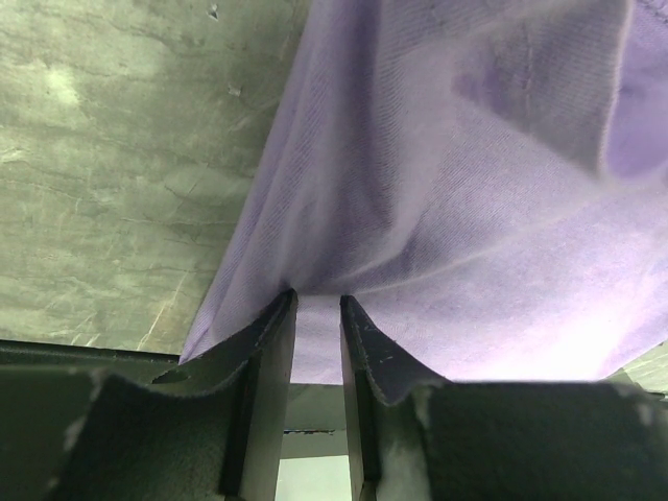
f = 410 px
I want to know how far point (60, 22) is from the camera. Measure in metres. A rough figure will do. 0.07m
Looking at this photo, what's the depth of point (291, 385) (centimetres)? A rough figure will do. 21cm
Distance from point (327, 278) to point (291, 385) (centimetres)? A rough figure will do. 9cm
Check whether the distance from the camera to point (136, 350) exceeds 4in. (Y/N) Y
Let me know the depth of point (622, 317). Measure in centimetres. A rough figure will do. 19cm
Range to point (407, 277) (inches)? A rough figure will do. 6in
